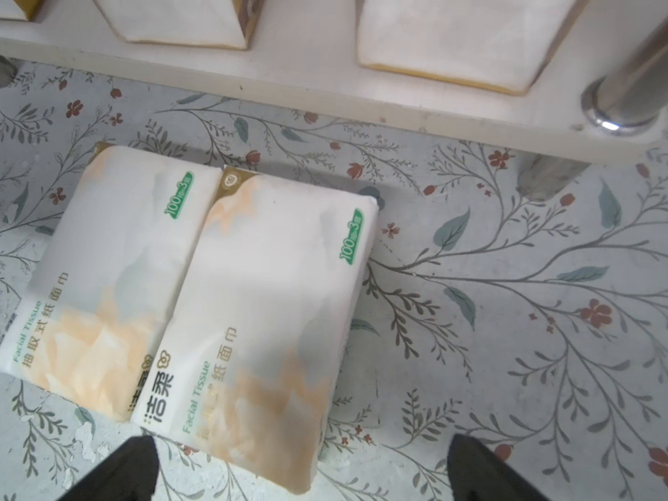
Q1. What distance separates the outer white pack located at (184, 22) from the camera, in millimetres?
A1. 175 millimetres.

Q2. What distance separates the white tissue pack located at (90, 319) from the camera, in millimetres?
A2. 161 millimetres.

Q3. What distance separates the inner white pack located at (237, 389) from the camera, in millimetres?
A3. 143 millimetres.

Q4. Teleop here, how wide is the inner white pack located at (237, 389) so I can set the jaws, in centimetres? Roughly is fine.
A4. 9 centimetres.

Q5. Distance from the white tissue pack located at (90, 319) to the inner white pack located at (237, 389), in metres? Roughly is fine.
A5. 0.09 metres.

